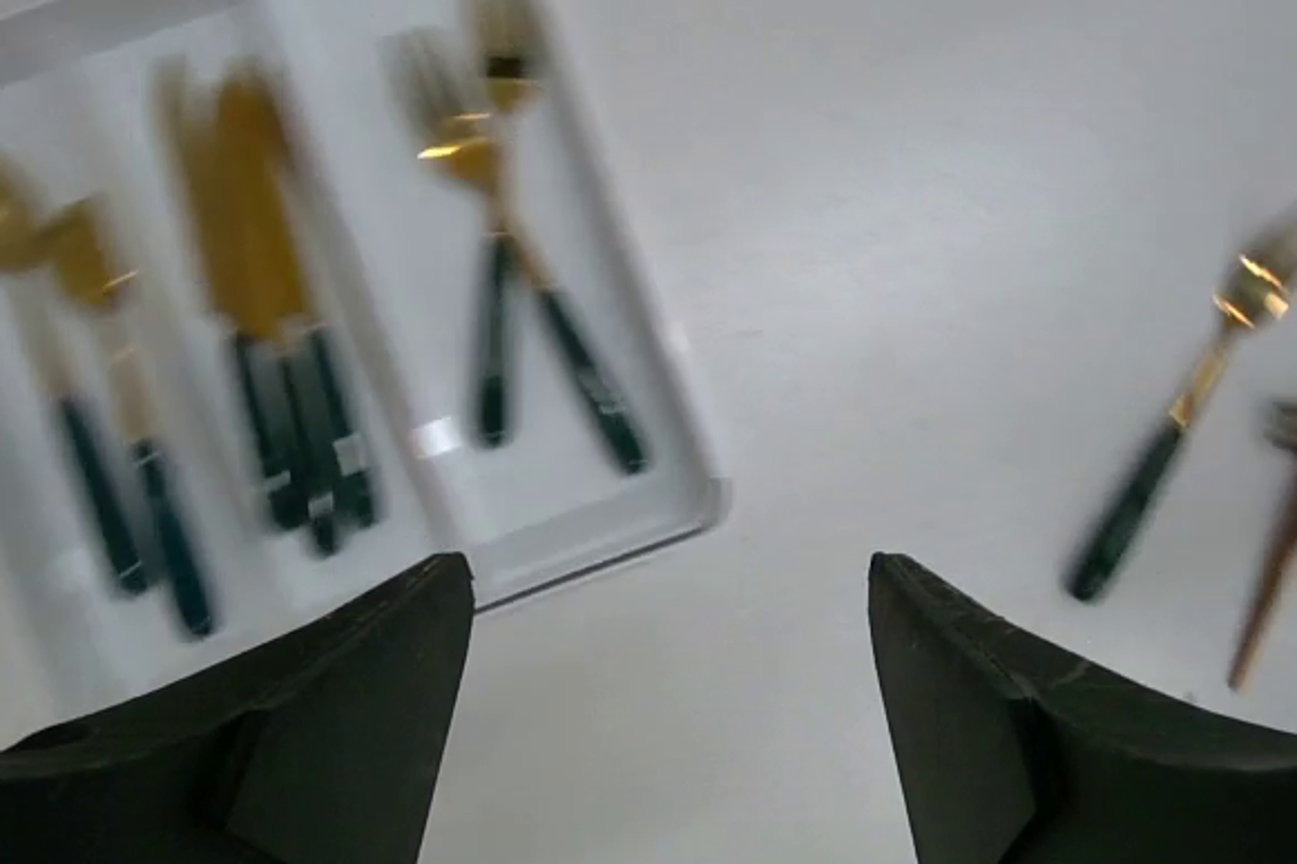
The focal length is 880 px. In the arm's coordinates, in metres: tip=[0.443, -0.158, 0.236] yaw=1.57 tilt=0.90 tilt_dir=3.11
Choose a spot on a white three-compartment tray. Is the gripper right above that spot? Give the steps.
White three-compartment tray: pixel (541, 510)
Going straight down, the gripper lands at: (666, 522)
Offset right in the picture ≈ -0.052 m
Offset up in the picture ≈ 0.006 m
Picture right, in the arm's axes = (cos(yaw), sin(yaw)) = (cos(1.57), sin(1.57)) = (0.001, 1.000)
Picture up, in the arm's axes = (-sin(yaw), cos(yaw)) = (-1.000, 0.001)
Move = offset right × picture right + offset up × picture up = -0.052 × (0.001, 1.000) + 0.006 × (-1.000, 0.001) = (-0.006, -0.052) m
New position = tip + move = (0.443, -0.158) + (-0.006, -0.052) = (0.437, -0.210) m
Length of the move = √((-0.006)² + (-0.052)²) = 0.052 m
Lined up (within 0.02 m)? 0.052 ≥ 0.02, so no
